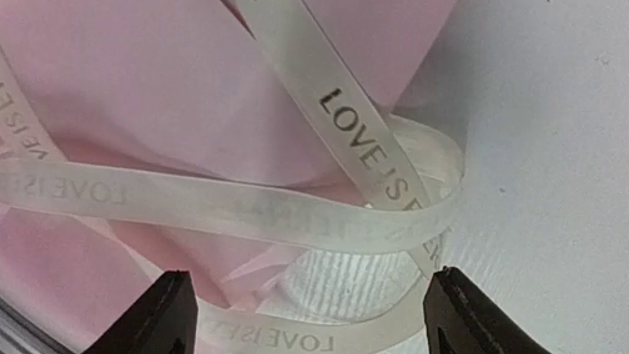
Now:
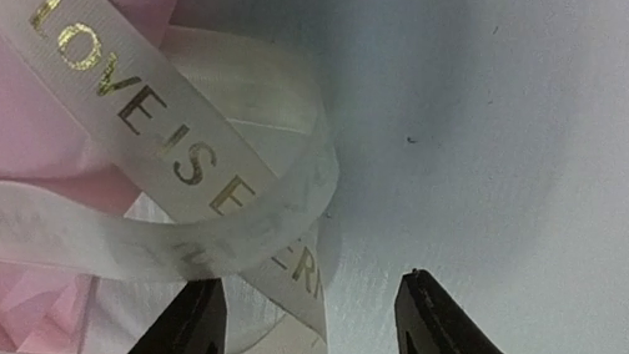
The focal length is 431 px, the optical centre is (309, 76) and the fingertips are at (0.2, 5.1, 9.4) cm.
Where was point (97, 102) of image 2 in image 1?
[349, 150]
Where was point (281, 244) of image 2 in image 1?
[429, 238]
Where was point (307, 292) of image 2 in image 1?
[434, 269]
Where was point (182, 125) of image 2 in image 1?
[393, 168]
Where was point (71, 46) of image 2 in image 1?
[342, 119]
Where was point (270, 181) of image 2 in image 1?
[429, 204]
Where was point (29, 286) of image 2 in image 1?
[264, 260]
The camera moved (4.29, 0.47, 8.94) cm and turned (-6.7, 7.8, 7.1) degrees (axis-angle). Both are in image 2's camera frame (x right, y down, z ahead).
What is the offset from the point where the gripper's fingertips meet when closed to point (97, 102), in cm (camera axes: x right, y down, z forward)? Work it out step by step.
In image 1: (349, 150)
Lens distortion: too large to triangulate
Depth ≈ 7.9 cm
Right of the camera ≈ -4.2 cm
Down from the camera ≈ 0.5 cm
From the fingertips = (right, down, depth) - fingertips = (-4.2, 0.5, 7.9) - (0.2, 5.1, 9.4) = (-4.4, -4.6, -1.5) cm
Would closing now pinch that exact spot? no
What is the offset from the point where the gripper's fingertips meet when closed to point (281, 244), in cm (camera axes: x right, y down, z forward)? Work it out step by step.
In image 1: (429, 238)
Lens distortion: too large to triangulate
Depth ≈ 9.2 cm
Right of the camera ≈ -0.6 cm
Down from the camera ≈ 3.8 cm
From the fingertips = (right, down, depth) - fingertips = (-0.6, 3.8, 9.2) - (0.2, 5.1, 9.4) = (-0.8, -1.3, -0.2) cm
Would closing now pinch that exact spot? maybe
